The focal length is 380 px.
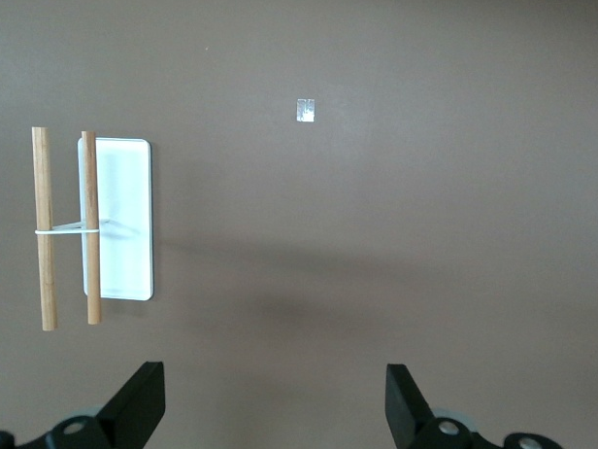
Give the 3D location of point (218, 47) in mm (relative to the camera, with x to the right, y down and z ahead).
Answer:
(-111, -246, 522)

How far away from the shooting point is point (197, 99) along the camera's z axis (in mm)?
533

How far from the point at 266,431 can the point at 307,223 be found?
34.2 cm

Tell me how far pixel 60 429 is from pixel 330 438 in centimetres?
57.1

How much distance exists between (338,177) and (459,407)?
0.40m

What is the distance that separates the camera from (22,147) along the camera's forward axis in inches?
22.05

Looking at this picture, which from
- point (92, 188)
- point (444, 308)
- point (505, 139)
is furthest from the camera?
point (444, 308)

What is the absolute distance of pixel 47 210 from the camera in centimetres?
43.9

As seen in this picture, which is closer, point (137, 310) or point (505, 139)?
point (505, 139)

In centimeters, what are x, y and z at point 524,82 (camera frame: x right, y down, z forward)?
(30.2, -19.0, 50.0)

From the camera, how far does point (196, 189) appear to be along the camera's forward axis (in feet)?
1.80

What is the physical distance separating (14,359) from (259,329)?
0.41 meters

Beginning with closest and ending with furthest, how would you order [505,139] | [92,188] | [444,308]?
[92,188] < [505,139] < [444,308]

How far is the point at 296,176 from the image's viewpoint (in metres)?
0.54

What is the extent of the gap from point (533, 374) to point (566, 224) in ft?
0.74

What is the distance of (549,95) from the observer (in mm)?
500

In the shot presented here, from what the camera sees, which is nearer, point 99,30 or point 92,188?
point 92,188

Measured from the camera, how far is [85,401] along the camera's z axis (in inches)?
23.92

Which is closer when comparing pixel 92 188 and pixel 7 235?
pixel 92 188

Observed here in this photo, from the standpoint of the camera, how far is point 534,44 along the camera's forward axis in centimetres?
49.3

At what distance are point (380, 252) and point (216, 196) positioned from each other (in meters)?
0.25

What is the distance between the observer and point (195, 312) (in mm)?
574

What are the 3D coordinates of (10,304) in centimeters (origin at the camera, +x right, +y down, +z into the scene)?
(-46.0, 12.8, 59.4)
